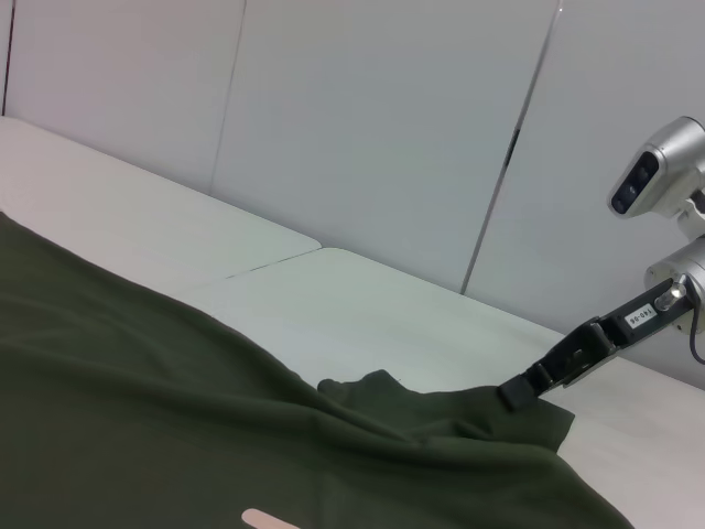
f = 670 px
does the point at (354, 86) sit further than 20 in away from the lens
(yes/no)
Yes.
So how far away from us is the point at (457, 351) in this picture? Reply in plain English.
Relative to the camera, the point at (457, 351) sits at a depth of 24.8 in.
please estimate depth for the point at (511, 33)
Reply in plain English.
Seen from the camera, the point at (511, 33) lies at a depth of 29.0 in.
distance camera the point at (561, 194)
Reply in plain English.
Seen from the camera, the point at (561, 194) lies at a depth of 29.2 in.
Could you tell me how far apart the point at (457, 351) and the point at (649, 85) really are? Reply in plain English.
The estimated distance from the point at (649, 85) to the point at (457, 351) is 13.4 in.
